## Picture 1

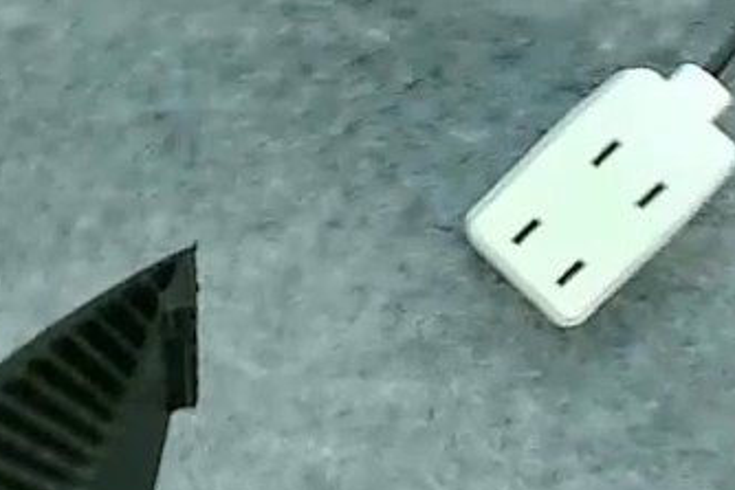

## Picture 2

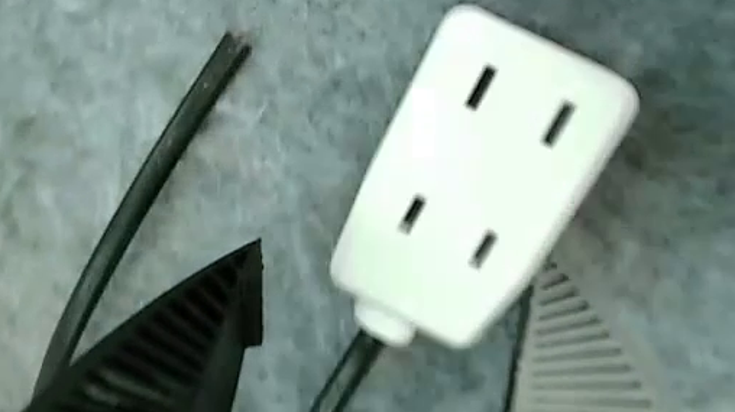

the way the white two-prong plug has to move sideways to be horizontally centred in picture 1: left.
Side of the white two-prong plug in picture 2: right.
